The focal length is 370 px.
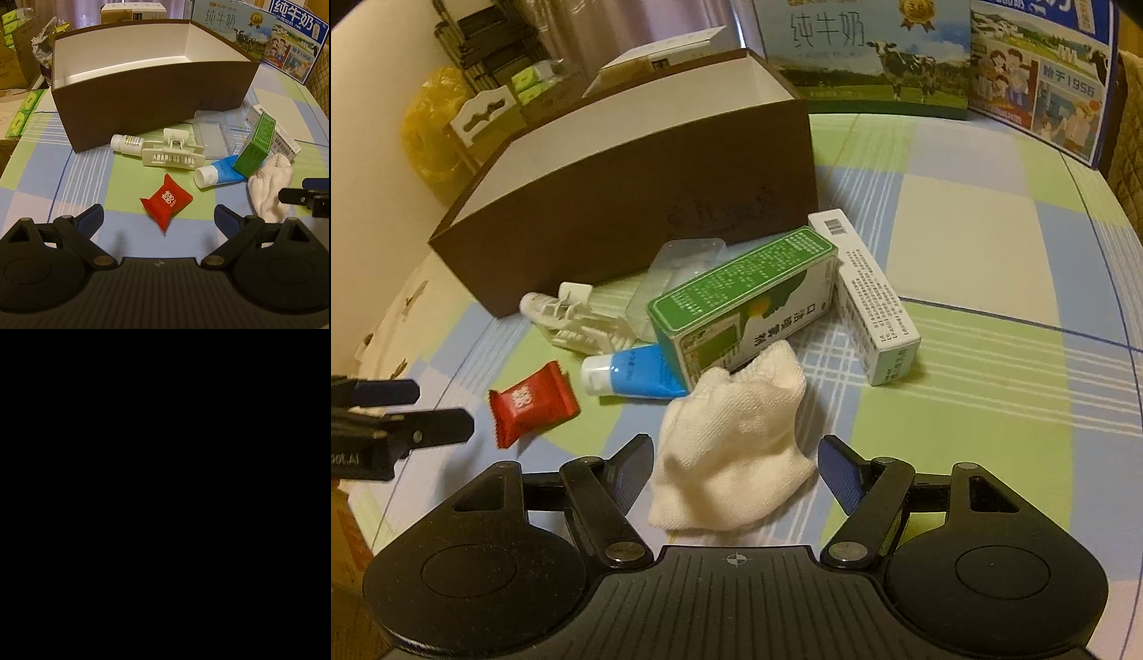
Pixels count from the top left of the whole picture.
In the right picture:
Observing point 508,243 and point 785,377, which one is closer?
point 785,377

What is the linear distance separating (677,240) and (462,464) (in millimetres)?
265

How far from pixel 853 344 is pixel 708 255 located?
0.13 m

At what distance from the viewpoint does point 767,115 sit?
0.736 feet

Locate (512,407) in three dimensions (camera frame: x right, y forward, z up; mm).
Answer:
(-161, 237, -39)

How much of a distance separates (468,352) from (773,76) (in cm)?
40.9

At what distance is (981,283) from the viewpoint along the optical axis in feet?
0.79

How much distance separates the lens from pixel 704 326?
19.2 centimetres

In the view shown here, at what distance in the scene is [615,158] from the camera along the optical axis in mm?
236

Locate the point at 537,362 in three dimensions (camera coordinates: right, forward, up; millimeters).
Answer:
(-172, 296, -8)

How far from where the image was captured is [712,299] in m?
0.20

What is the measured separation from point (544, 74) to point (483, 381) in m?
1.37

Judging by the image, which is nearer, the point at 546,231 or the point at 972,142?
the point at 546,231

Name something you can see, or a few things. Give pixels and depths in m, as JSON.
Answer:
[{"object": "white carton", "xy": [874, 305], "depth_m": 0.206}, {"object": "green carton", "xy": [738, 315], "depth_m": 0.202}, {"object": "white sock", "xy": [732, 447], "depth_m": 0.171}]

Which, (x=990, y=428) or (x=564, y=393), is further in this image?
(x=564, y=393)

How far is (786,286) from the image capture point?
210 millimetres

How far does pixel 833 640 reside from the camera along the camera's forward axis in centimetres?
3.9

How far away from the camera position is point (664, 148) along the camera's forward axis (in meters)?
0.24
